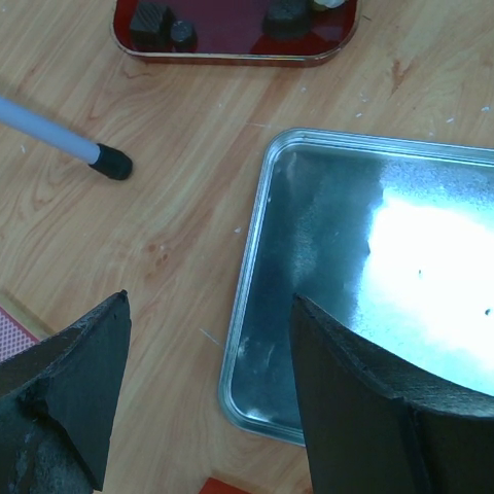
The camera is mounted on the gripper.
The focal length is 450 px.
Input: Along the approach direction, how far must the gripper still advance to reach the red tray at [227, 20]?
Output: Approx. 24.3 centimeters.
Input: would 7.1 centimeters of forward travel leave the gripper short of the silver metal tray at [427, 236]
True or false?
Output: true
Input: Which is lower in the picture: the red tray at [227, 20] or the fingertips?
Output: In the picture, the fingertips appear lower than the red tray at [227, 20].
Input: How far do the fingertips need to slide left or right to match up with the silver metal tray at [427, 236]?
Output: Approximately 12.8 centimeters to the right.
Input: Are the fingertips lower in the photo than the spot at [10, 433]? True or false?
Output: False.
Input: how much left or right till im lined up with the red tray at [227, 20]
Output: 1.1 centimeters to the right, approximately.
